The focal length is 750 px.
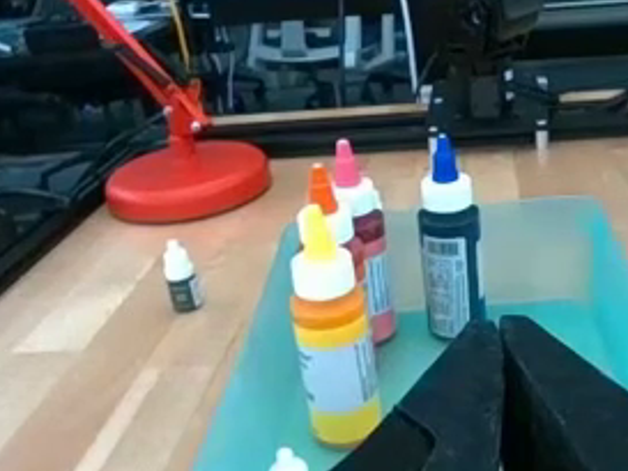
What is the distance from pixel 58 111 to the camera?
9.171 feet

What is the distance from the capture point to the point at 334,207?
0.37 m

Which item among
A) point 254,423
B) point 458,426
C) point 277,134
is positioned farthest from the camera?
point 277,134

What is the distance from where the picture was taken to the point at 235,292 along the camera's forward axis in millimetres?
529

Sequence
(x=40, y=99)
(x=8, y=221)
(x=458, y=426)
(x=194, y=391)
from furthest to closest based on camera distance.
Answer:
(x=40, y=99) → (x=8, y=221) → (x=194, y=391) → (x=458, y=426)

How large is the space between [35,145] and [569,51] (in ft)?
7.62

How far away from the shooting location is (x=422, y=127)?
753 millimetres

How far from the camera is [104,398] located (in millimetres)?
438

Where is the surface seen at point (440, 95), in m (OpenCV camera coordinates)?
(0.129, -0.142, 0.743)

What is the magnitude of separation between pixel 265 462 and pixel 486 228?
18.4 centimetres

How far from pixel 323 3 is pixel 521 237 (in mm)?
641

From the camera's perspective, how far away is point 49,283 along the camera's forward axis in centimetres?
58.6

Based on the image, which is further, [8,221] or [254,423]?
[8,221]

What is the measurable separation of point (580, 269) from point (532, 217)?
1.86 inches

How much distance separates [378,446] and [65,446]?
37.0 cm

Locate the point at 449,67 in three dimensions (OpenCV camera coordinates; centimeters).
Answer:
(13.5, -16.6, 72.4)

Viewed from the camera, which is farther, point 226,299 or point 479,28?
point 479,28

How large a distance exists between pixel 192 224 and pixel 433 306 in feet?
0.92

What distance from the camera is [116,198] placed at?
67.4cm

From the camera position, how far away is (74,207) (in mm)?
688

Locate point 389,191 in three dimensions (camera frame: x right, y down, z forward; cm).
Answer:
(6.8, -3.8, 64.8)

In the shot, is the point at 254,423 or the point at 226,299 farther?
the point at 226,299

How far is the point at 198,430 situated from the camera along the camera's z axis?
1.301ft
